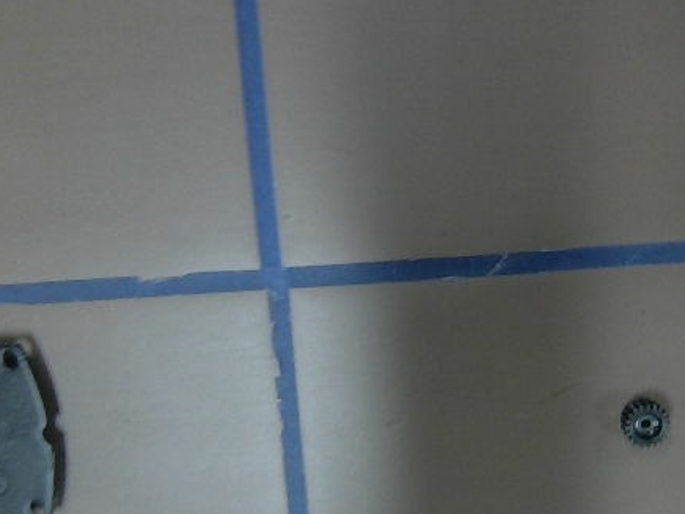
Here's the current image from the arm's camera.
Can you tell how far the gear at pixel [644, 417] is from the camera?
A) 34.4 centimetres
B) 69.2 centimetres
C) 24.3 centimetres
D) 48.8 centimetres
A

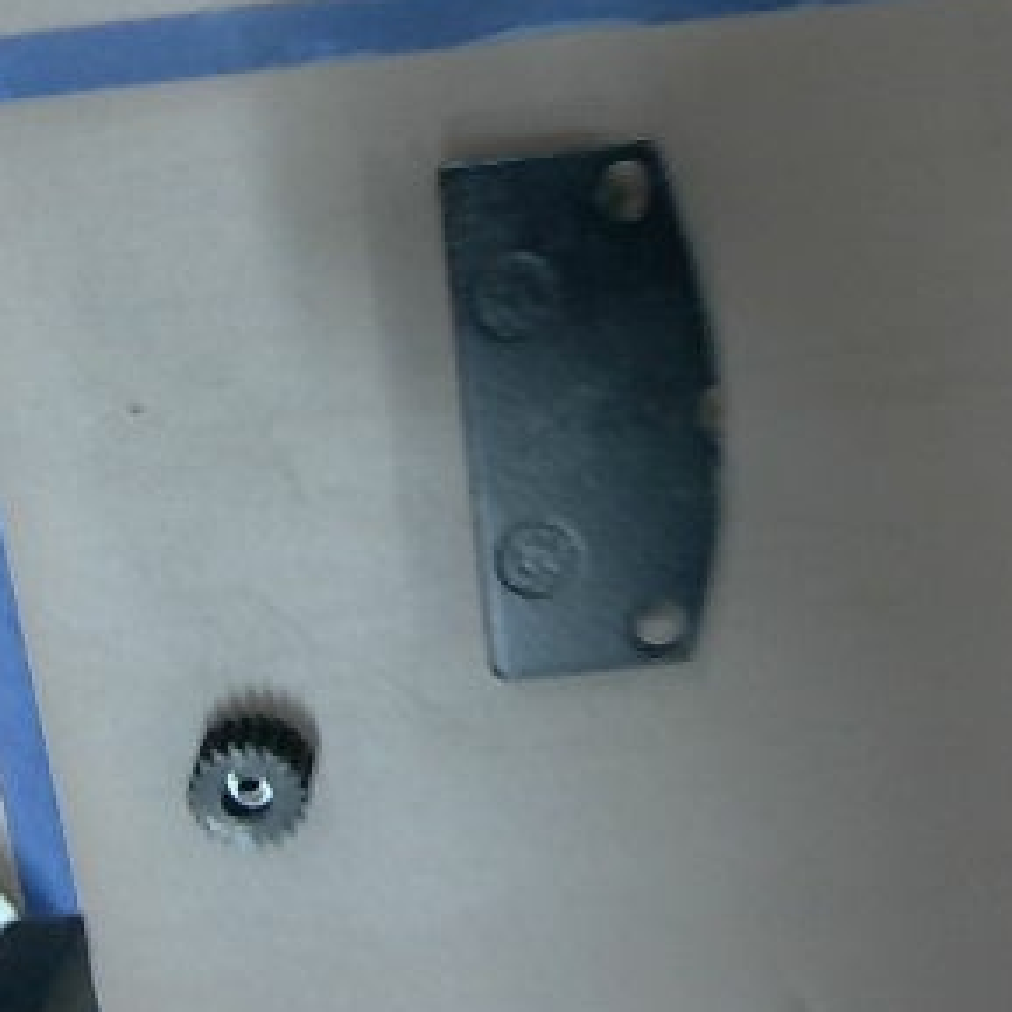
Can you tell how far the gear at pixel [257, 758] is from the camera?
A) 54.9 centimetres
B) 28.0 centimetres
B

